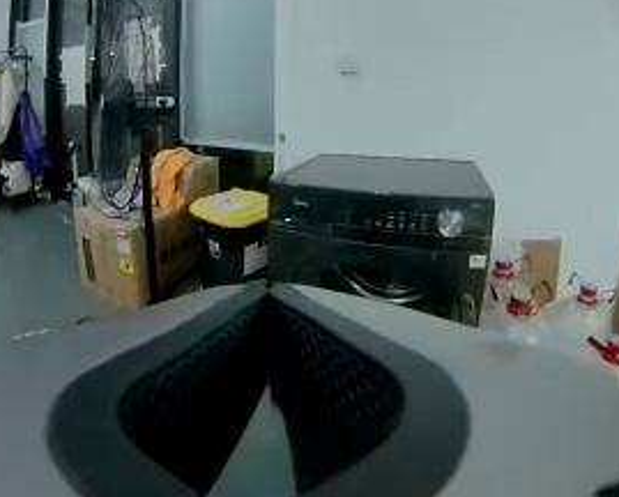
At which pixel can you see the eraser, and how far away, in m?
not in this picture

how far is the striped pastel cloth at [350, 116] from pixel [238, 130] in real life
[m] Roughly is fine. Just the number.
striped pastel cloth not visible

Quick sanity check: pixel [81, 95] more than 5.8 m out from the camera?
no

Locate the machine and estimate the distance from the camera (m).
[385, 210], 0.9 m

